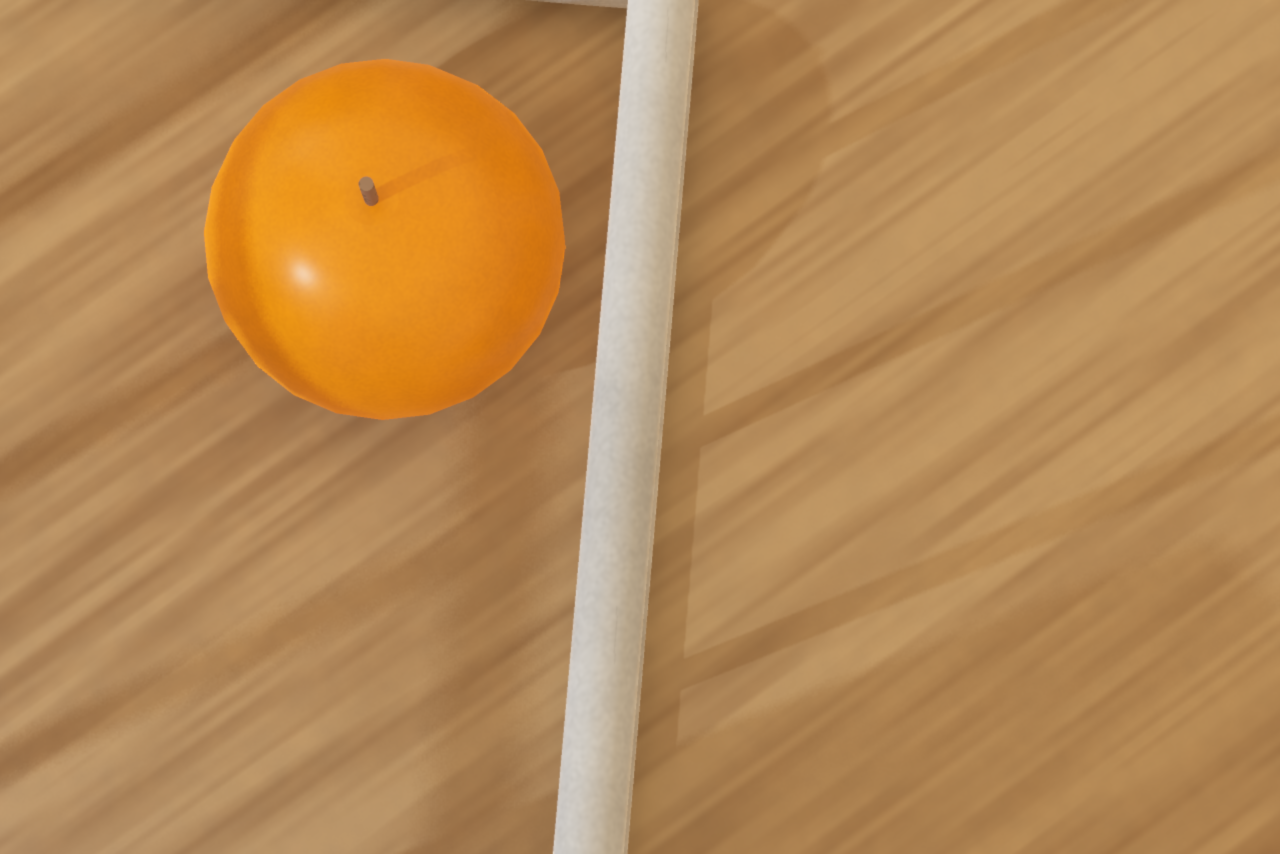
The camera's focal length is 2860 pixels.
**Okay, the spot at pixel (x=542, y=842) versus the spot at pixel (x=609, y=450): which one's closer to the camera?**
the spot at pixel (x=609, y=450)

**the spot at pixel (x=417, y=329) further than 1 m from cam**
nope

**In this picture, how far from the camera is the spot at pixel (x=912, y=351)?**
0.542 m

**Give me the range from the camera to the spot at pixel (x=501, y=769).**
0.529 m

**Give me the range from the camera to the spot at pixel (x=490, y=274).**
0.492 m

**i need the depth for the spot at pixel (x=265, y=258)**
0.490 m

